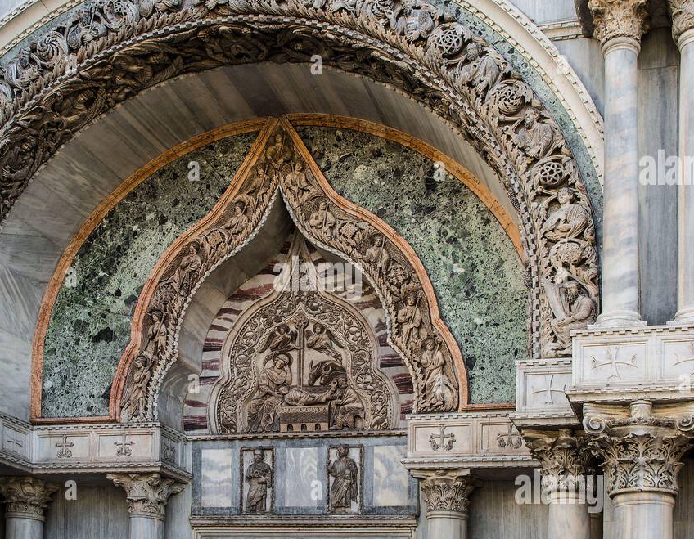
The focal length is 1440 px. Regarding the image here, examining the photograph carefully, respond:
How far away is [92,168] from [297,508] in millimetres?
4173

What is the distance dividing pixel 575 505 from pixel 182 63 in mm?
5877

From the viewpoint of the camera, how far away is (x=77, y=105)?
14416 millimetres

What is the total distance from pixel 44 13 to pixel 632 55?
5900mm

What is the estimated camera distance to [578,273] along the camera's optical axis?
1181 cm

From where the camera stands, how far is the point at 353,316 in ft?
50.3

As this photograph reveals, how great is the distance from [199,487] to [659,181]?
633cm

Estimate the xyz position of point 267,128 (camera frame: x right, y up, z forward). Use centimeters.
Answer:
(-84, 149, 1521)

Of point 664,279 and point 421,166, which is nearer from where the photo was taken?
point 664,279

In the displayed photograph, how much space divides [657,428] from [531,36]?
147 inches

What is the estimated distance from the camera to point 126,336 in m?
15.3

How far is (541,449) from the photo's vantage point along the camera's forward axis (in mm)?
12016

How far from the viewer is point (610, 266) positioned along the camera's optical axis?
11364mm

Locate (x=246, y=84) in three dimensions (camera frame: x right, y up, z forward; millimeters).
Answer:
(-1018, 1876, 14661)

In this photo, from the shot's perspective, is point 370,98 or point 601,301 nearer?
point 601,301

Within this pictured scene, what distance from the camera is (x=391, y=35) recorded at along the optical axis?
13.1m

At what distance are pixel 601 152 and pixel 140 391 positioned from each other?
226 inches

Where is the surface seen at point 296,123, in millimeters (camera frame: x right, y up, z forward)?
(-530, 1530, 15175)

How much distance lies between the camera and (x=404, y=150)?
1481 centimetres

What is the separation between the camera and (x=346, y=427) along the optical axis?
49.8 ft

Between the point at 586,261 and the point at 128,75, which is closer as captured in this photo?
the point at 586,261
